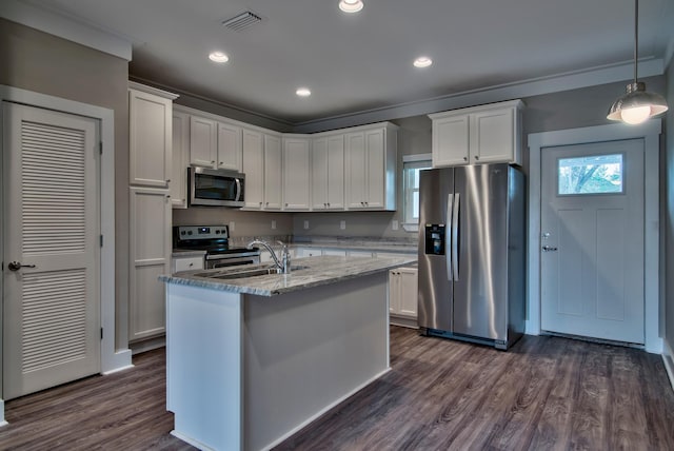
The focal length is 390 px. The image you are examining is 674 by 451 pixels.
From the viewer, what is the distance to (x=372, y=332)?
2.90m

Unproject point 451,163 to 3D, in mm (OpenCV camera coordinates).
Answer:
(1266, -683, 4293)

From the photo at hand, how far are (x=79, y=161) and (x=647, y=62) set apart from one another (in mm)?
4915

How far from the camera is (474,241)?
149 inches

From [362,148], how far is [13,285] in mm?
3727

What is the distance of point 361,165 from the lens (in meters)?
4.99

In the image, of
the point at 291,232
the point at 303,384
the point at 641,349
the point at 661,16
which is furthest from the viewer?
the point at 291,232

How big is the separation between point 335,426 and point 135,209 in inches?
95.6

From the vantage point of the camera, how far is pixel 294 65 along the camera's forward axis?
145 inches

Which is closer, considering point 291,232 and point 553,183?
point 553,183

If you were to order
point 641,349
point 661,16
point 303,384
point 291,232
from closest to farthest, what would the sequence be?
point 303,384, point 661,16, point 641,349, point 291,232

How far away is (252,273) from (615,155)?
3606 millimetres

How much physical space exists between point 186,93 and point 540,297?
452 centimetres

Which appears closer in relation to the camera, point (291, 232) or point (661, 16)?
point (661, 16)

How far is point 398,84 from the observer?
421cm

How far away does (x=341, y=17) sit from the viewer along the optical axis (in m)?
2.79

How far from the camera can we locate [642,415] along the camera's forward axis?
2.41m

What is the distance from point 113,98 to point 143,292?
5.44 ft

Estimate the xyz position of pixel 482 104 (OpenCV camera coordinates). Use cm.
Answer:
(159, -132, 423)

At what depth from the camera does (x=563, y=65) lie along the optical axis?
3.71 metres

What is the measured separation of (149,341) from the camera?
12.0 feet

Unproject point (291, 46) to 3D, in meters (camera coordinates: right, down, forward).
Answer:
(-0.39, -1.51, 3.28)

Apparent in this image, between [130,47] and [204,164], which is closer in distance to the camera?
[130,47]
